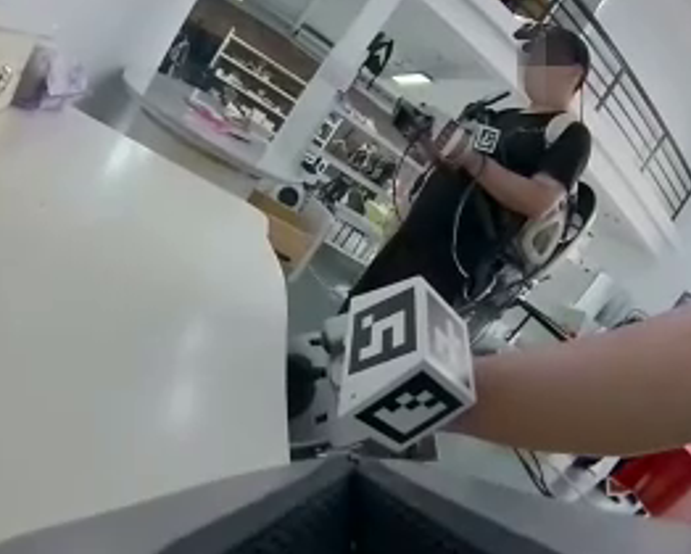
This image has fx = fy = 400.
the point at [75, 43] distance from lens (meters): 0.63
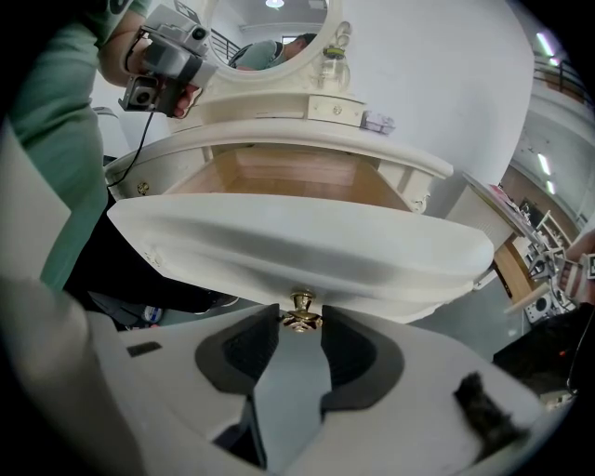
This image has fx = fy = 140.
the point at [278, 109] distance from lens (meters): 0.40
